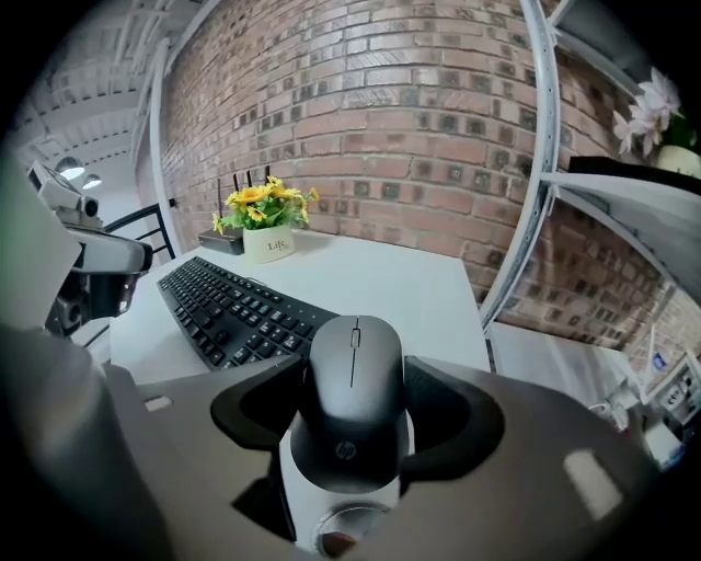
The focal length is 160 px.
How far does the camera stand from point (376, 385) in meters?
0.078

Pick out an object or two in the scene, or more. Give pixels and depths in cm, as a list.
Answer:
- dark grey mouse (354, 393): 7.4 cm

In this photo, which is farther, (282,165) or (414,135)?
(282,165)

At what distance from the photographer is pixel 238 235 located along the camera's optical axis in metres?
0.389

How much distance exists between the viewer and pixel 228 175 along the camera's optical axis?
0.595 metres

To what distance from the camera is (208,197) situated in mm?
738

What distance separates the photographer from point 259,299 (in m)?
0.204

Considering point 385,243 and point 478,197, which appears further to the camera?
point 385,243

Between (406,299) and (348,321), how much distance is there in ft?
0.599

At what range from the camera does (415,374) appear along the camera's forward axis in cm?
7.3

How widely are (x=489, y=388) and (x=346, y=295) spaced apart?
23.5 centimetres

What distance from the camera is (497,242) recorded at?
1.095 feet

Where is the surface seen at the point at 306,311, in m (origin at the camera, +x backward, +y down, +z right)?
(-0.188, 0.041, -0.054)

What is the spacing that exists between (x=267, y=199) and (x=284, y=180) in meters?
0.286

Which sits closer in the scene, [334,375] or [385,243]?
[334,375]

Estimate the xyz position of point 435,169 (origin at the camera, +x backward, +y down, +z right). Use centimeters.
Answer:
(-32.4, -25.2, 19.5)

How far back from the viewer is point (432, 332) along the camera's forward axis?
204 millimetres

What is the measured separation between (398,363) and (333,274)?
24.6cm
